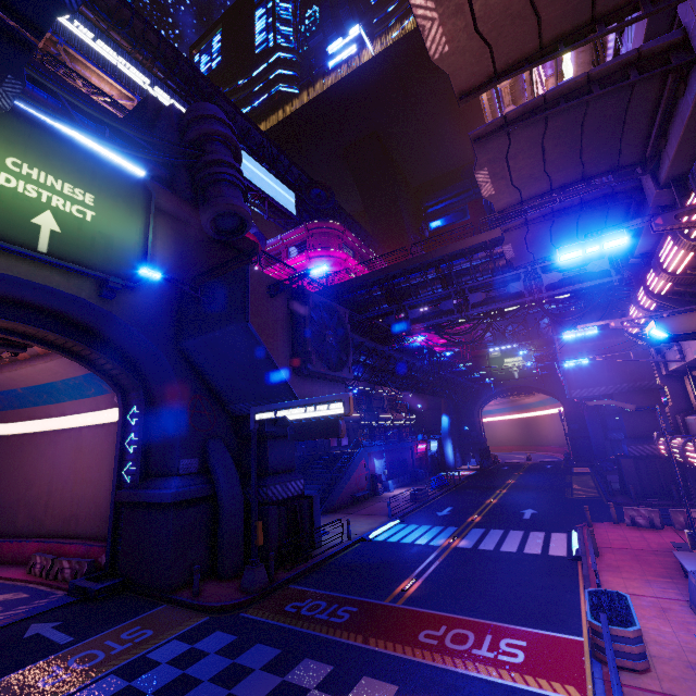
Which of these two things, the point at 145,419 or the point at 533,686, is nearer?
the point at 533,686

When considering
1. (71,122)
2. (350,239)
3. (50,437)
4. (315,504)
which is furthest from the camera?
(350,239)

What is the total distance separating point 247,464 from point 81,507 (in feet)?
34.9

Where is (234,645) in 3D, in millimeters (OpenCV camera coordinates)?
(-3408, 8921, 10438)

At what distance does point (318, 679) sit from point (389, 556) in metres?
9.19

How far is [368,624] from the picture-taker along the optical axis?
36.1 feet

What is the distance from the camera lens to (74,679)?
30.9 feet

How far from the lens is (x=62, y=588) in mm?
16016

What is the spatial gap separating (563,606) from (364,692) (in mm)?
7264

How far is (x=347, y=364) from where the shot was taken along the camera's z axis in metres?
19.0

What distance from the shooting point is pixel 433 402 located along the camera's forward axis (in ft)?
202

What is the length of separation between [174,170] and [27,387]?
16365 mm

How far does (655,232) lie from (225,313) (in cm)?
1475

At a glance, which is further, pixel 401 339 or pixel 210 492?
pixel 401 339

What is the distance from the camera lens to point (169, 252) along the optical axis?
58.5 feet

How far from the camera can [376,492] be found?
112ft

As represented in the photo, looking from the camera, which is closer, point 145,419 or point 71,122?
point 71,122

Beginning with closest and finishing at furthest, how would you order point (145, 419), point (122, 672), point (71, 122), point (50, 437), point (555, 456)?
point (122, 672) → point (71, 122) → point (145, 419) → point (50, 437) → point (555, 456)

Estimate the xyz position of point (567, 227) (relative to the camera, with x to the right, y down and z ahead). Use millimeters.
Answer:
(8358, -4583, 13273)

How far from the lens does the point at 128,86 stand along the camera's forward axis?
3359cm

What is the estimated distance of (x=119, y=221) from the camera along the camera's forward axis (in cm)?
1530

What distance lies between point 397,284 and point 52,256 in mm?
22382

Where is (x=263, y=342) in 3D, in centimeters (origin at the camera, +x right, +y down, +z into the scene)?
(-368, -26, 1520)
